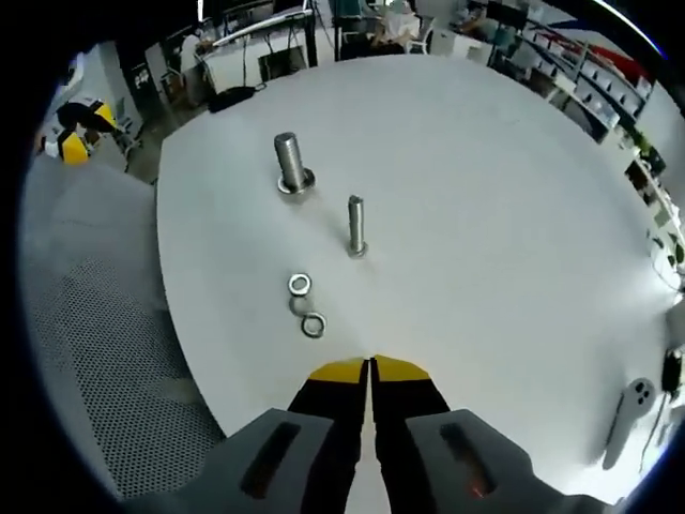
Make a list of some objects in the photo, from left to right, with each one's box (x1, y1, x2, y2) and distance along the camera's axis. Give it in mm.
white desk: [157, 56, 673, 500], 202 mm
silver metal bolt: [274, 132, 315, 195], 188 mm
silver metal nut: [288, 273, 311, 297], 166 mm
silver metal nut: [301, 312, 326, 338], 158 mm
silver metal bolt: [348, 195, 368, 258], 175 mm

